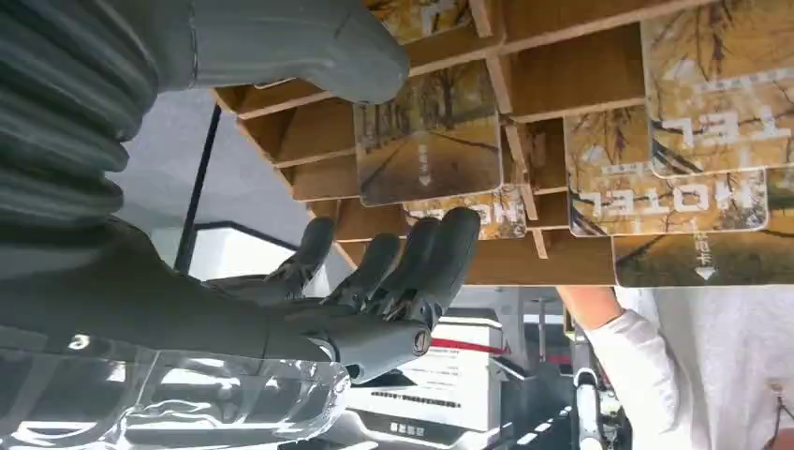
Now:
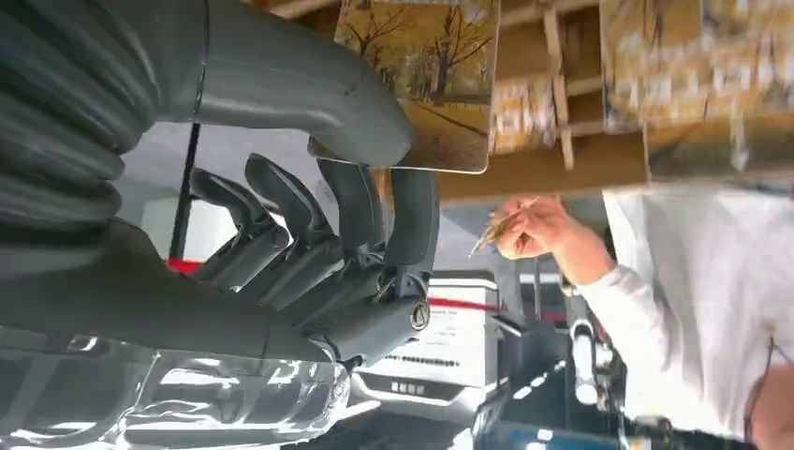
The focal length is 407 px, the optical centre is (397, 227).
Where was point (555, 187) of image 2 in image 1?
[528, 278]
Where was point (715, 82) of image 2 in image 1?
[675, 201]
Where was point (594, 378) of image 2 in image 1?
[598, 429]
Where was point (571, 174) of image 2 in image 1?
[545, 263]
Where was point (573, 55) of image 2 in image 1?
[539, 158]
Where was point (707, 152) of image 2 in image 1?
[672, 261]
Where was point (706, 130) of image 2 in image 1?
[670, 242]
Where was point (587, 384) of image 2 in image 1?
[591, 438]
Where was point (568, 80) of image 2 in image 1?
[535, 183]
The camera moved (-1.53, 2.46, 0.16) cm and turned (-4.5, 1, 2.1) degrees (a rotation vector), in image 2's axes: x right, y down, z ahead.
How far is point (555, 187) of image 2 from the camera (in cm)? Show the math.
In image 1: (528, 278)
Lens distortion: small
With the camera's turn undone = (528, 278) rotated by (4.5, -1, -2.1) degrees = (521, 241)
Parallax in y = 241 - 187 = 54 px
Pixels from centre = 241 - 227 = 14 px
Depth = (focal length * move down - pixels from centre * move ahead) / parallax = (407 * 2.46 - 14 * 0.16) / 54 = (1001.22 - 2.24) / 54 = 998.98 / 54 = 18.5 cm
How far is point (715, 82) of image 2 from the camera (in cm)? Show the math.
In image 1: (675, 201)
Lens distortion: small
With the camera's turn undone = (675, 201) rotated by (4.5, -1, -2.1) degrees = (665, 159)
Parallax in y = 159 - 82 = 77 px
Pixels from centre = 159 - 227 = -68 px
Depth = (focal length * move down - pixels from centre * move ahead) / parallax = (407 * 2.46 - (-68) * 0.16) / 77 = (1001.22 - (-10.88)) / 77 = 1012.1 / 77 = 13.1 cm
